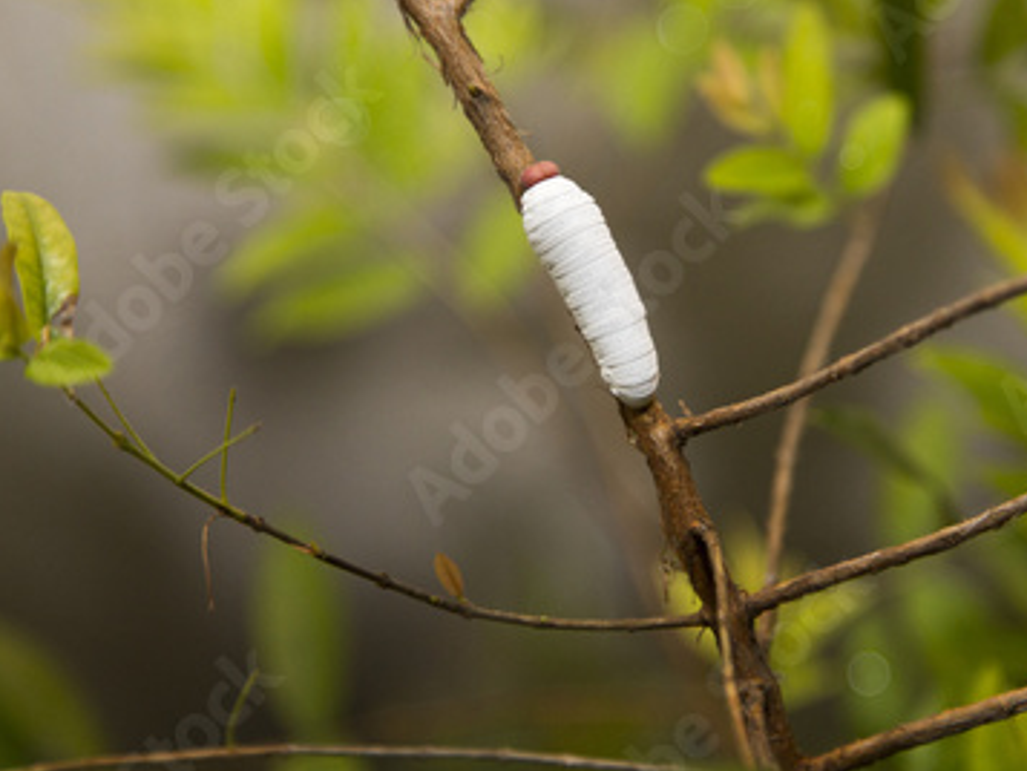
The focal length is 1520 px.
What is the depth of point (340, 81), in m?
0.50
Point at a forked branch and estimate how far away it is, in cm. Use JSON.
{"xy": [343, 565], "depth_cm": 30.1}
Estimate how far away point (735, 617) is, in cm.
30.2
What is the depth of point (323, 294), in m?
0.54
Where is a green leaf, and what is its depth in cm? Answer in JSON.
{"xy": [901, 15], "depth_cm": 39.8}
